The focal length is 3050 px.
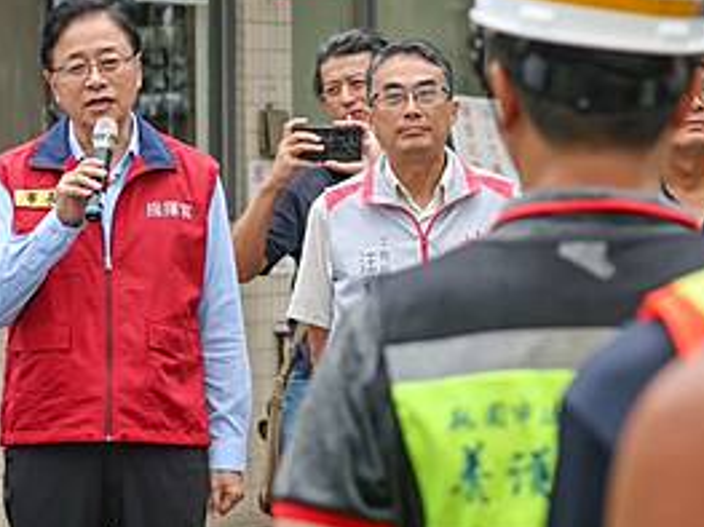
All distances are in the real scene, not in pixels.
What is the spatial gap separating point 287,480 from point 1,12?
8.92 meters

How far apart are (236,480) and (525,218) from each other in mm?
4332

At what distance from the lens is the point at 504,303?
387 centimetres

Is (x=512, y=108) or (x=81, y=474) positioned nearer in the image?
(x=512, y=108)

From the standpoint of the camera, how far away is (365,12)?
1375cm

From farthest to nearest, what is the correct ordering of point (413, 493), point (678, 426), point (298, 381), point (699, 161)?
point (298, 381) > point (699, 161) > point (413, 493) > point (678, 426)

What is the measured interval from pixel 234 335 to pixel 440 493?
4412mm

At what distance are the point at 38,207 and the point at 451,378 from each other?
4324 mm

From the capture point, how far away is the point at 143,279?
26.2ft

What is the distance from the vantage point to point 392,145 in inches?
315

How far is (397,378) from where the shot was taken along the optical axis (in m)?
3.83

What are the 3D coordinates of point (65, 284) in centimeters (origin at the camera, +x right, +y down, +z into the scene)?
(-75, 6, 798)

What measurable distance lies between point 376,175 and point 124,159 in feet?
2.27

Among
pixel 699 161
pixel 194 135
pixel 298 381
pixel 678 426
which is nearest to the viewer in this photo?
pixel 678 426

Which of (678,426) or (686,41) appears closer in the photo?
(678,426)

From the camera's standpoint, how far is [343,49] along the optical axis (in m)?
9.72

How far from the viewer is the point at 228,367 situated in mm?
8166

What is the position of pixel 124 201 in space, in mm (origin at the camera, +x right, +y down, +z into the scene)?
(-601, -163, 8039)

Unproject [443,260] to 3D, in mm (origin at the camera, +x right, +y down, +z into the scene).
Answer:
(117, -4, 3958)

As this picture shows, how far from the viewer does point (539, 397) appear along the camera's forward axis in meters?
3.86

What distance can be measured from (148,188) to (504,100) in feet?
13.7

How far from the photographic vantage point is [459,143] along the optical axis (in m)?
11.9

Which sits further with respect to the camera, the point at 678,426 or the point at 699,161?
the point at 699,161
